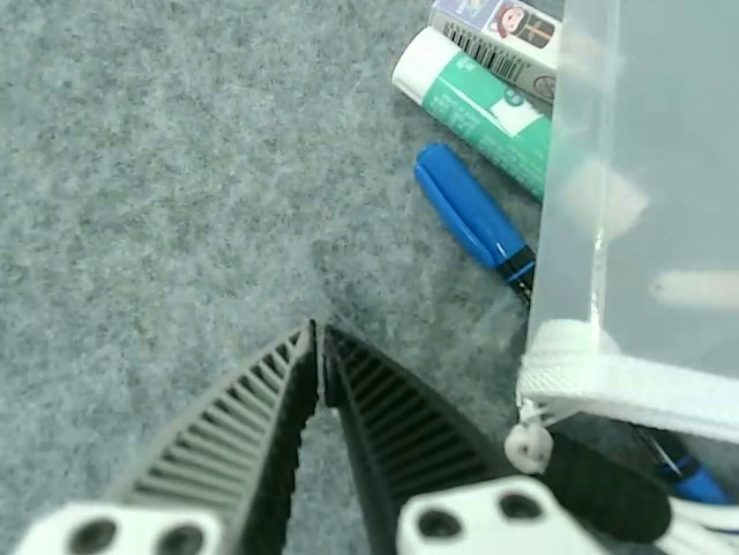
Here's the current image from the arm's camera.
Operator: Compute the depth of point 165,164 in camera coordinates.
Robot: around 17.2 cm
Operator: Along the viewing direction, how far away is point 221,465?
Robot: around 8.9 cm
Operator: Is the gap between the camera and point 662,238 smaller than 23 cm? Answer yes or no.
Robot: yes
Operator: does point 163,259 exceed 7.6 cm in distance from the camera
Answer yes or no.
Robot: yes
